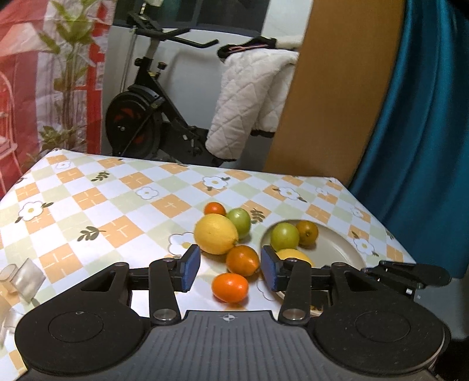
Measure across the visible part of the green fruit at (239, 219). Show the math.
True size: about 4.4 cm
Edge pixels: (233, 208), (248, 233)
Apparent size = sqrt((248 - 233)^2 + (233 - 208)^2) = 29 px
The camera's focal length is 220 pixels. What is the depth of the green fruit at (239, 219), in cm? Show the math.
Distance = focal length * true size / apparent size = 220 * 4.4 / 29 = 33.4 cm
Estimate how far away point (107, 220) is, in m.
0.314
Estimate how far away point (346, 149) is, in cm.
65.0
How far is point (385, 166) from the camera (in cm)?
58.7
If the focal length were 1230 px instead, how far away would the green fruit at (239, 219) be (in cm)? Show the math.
Distance = focal length * true size / apparent size = 1230 * 4.4 / 29 = 186.6 cm
